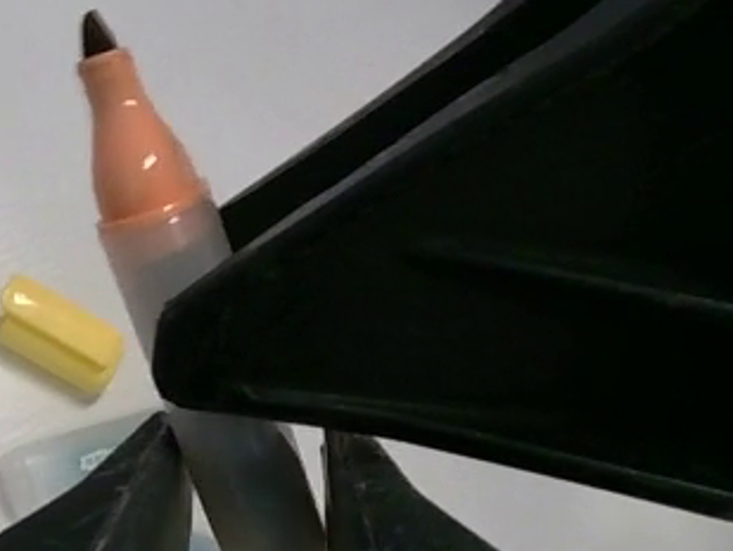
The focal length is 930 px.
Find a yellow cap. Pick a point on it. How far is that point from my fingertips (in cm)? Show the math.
Where the fingertips would meet: pixel (257, 433), depth ≈ 14.9 cm
Yellow cap: pixel (58, 336), depth ≈ 29.5 cm
Forward = object depth - fingertip depth = 29.5 - 14.9 = 14.6 cm
Right of the fingertips ≈ -6.9 cm
Down from the fingertips ≈ -1.5 cm
Total distance = √(forward² + right² + down²) = √(14.6² + (-6.9)² + (-1.5)²) = 16.2 cm
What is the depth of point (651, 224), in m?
0.109
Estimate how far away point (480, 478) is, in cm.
40.6
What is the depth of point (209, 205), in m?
0.122
